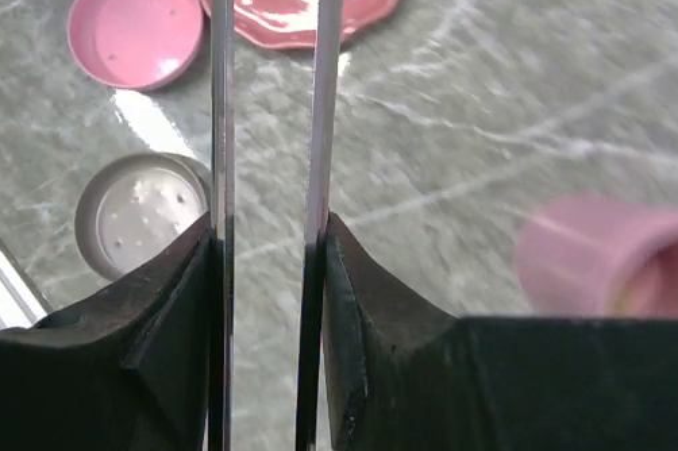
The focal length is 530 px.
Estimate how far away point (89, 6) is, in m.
0.45
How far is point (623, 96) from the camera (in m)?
0.41
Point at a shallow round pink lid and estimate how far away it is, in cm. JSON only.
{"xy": [134, 27], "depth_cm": 45.5}
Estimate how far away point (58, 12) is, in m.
0.48
